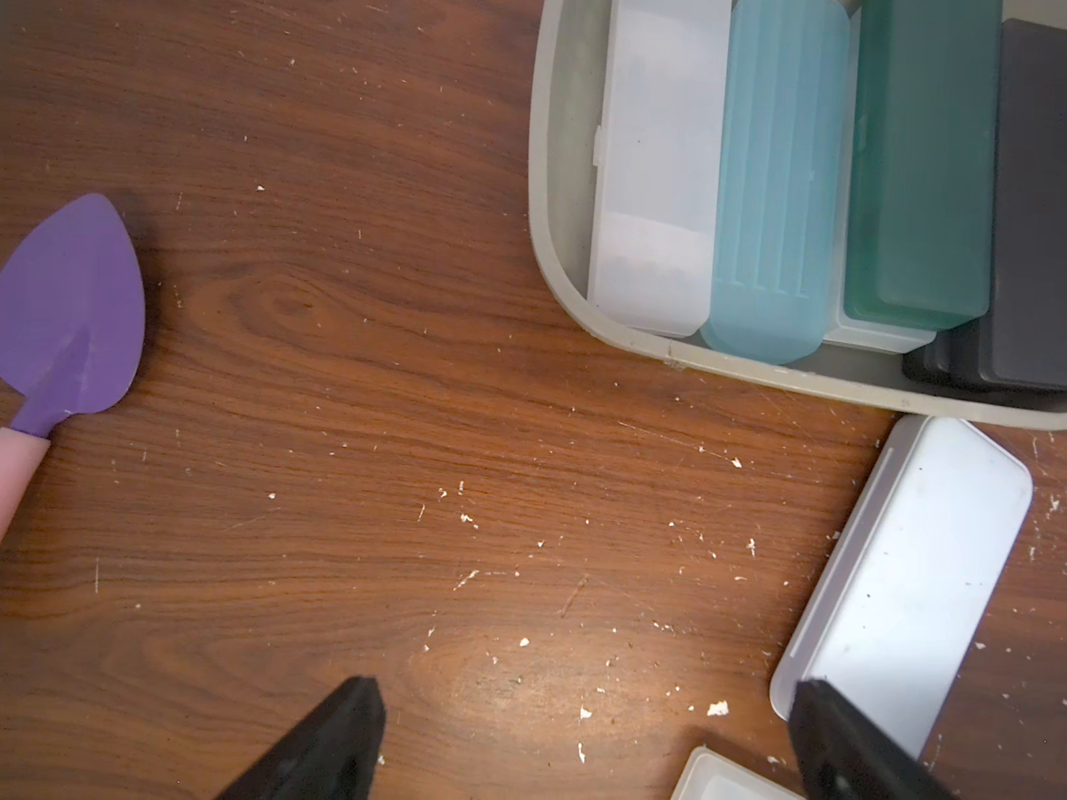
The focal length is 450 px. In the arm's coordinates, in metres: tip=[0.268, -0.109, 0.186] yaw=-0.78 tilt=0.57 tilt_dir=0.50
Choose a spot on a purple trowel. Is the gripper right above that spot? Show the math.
Purple trowel: pixel (63, 321)
Spot straight below the gripper: (532, 537)
Gap right in the picture ~ -0.241 m
Gap up in the picture ~ 0.109 m
Picture right, in the arm's axes = (cos(yaw), sin(yaw)) = (cos(-0.78), sin(-0.78)) = (0.711, -0.703)
Picture up, in the arm's axes = (-sin(yaw), cos(yaw)) = (0.703, 0.711)
Move = gap right * picture right + gap up * picture up = -0.241 * (0.711, -0.703) + 0.109 * (0.703, 0.711) = (-0.095, 0.247) m
Target = tip + move = (0.268, -0.109) + (-0.095, 0.247) = (0.173, 0.138) m
Length of the move = sqrt((-0.095)**2 + 0.247**2) = 0.265 m
Lined up (within 0.02 m)? 0.265 >= 0.02, so no
